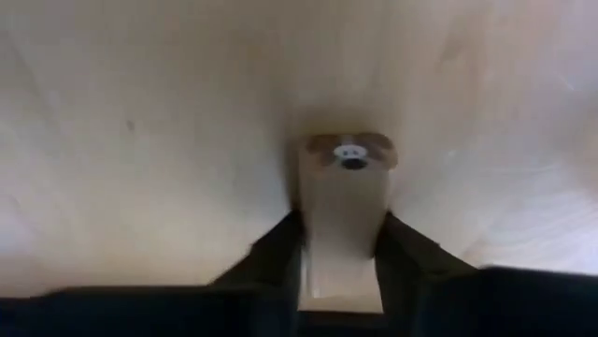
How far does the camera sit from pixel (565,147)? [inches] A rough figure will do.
Maybe 3 in.
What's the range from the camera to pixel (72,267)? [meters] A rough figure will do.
About 0.12 m.
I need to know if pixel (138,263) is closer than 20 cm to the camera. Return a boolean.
True
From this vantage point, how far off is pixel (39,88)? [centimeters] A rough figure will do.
7 cm from the camera.
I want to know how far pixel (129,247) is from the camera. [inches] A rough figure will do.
4 in from the camera.
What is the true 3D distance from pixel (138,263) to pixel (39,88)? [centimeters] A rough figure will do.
Close to 8 cm.
